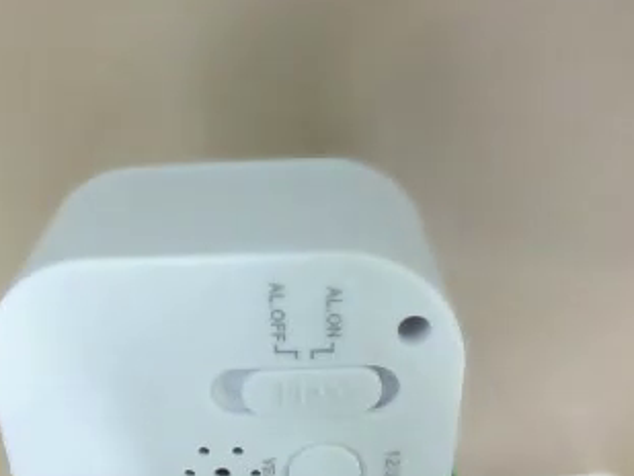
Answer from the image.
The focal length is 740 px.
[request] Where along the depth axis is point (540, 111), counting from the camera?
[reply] 0.373 m
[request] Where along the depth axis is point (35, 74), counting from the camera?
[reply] 0.353 m
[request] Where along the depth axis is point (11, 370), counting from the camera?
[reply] 0.095 m
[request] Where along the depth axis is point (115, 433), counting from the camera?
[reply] 0.097 m
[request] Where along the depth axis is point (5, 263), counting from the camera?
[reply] 0.388 m
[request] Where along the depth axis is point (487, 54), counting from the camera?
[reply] 0.362 m
